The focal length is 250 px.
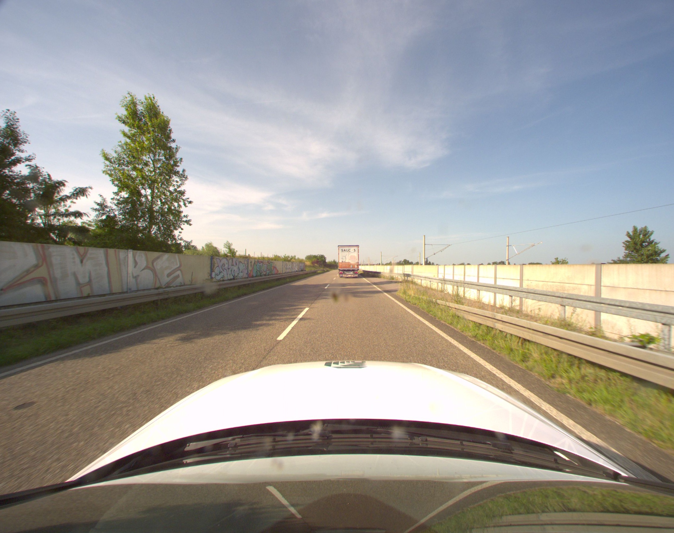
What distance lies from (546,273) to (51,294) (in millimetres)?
21652

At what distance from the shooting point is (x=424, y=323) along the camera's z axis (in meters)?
6.46

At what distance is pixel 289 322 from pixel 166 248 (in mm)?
14228

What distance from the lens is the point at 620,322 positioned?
35.4 feet

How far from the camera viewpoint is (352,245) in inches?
1194

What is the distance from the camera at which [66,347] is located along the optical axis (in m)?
4.79

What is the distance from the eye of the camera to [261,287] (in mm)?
16134

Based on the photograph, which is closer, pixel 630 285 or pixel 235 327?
pixel 235 327

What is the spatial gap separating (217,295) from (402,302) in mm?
8038

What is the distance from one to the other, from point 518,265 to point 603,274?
18.3 ft

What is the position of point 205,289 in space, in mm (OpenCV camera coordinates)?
(-5919, 1064, 10955)

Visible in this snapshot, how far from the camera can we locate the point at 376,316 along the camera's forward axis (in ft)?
24.3

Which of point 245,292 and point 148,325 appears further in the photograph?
point 245,292

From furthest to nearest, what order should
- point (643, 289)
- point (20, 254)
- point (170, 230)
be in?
point (170, 230) → point (643, 289) → point (20, 254)

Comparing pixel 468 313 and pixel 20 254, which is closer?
pixel 468 313

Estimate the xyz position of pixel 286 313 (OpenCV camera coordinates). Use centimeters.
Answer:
(-176, 151, 805)

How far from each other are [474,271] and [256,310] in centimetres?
2022

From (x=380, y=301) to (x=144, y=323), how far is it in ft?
25.9

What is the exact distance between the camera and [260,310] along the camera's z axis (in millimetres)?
8779

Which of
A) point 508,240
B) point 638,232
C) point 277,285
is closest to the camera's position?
point 277,285

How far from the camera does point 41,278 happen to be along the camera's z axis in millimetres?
7032

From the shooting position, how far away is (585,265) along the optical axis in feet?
40.6

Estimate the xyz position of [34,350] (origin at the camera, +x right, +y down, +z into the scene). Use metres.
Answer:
(-5.33, 1.46, 4.38)
